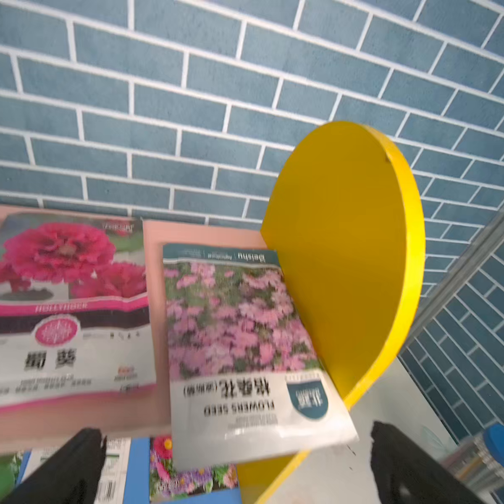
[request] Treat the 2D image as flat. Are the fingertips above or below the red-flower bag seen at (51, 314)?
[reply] In the 2D image, the fingertips are below the red-flower bag seen at (51, 314).
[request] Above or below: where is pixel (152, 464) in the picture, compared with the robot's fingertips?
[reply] Pixel (152, 464) appears below the robot's fingertips in the picture.
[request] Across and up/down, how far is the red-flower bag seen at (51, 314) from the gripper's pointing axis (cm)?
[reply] Move 12.3 centimetres to the left and 2.1 centimetres down.
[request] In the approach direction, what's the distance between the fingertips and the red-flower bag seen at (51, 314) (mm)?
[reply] Approximately 93 millimetres.
